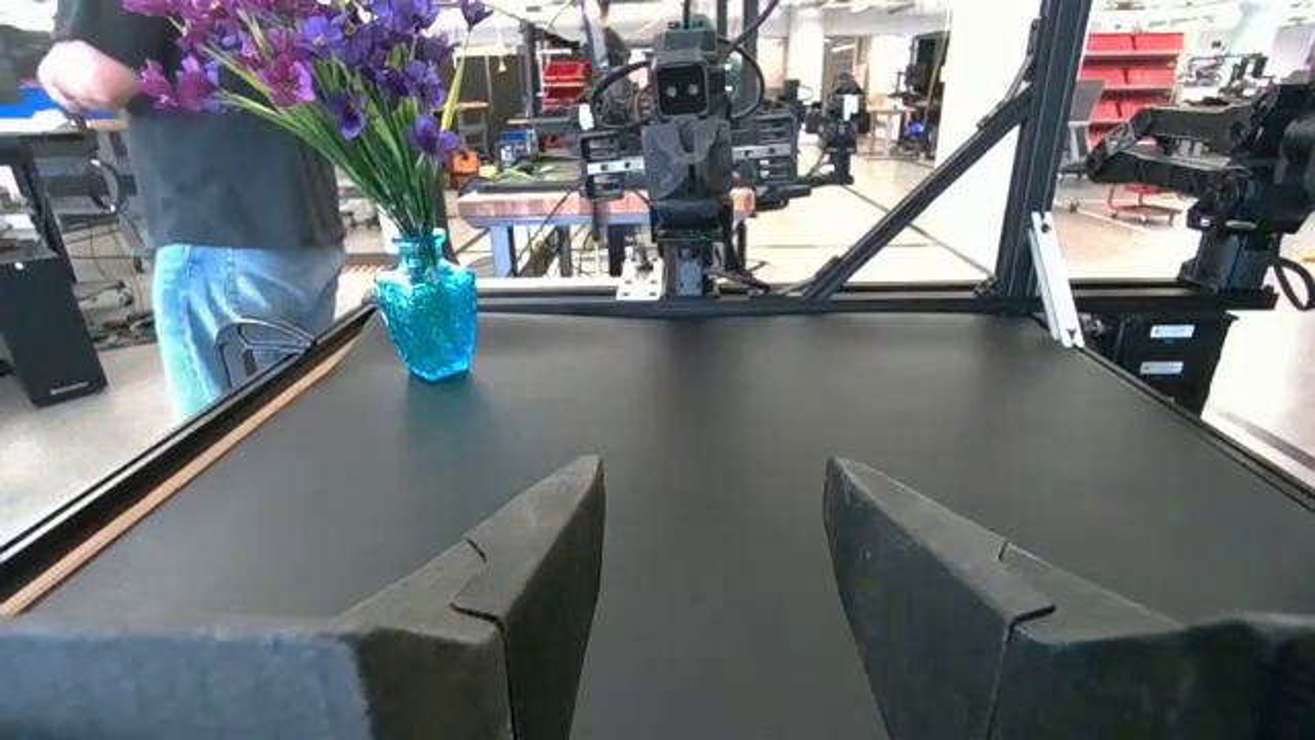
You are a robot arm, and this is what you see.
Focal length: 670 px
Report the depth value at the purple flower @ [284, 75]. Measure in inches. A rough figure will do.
Approximately 17 in.
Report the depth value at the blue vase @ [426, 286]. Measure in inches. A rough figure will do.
Approximately 23 in.
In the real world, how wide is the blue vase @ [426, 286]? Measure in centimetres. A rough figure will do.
Just about 8 cm.
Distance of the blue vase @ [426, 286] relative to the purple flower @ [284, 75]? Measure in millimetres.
They're about 195 mm apart.
